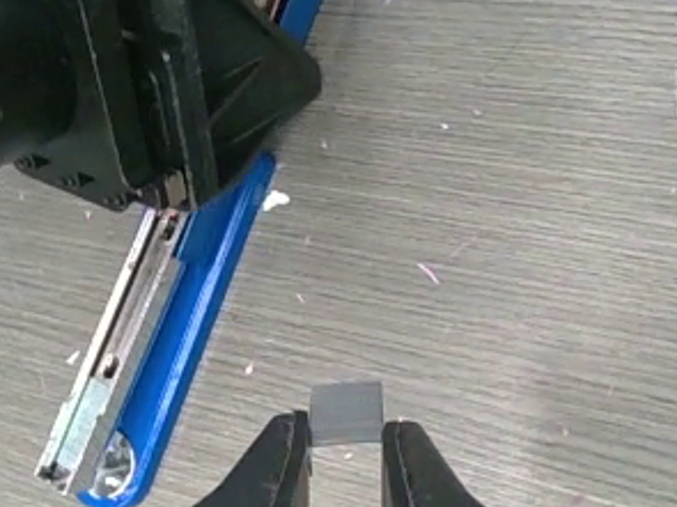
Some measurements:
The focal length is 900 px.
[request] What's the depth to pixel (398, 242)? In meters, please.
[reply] 0.317 m
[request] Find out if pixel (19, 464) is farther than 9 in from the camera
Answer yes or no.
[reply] yes
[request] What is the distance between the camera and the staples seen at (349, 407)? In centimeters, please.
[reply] 15.4 cm
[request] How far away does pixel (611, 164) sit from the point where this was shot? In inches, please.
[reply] 11.5 in
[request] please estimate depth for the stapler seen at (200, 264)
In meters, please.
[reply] 0.330 m
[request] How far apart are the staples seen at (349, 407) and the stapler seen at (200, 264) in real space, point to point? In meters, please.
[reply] 0.184 m
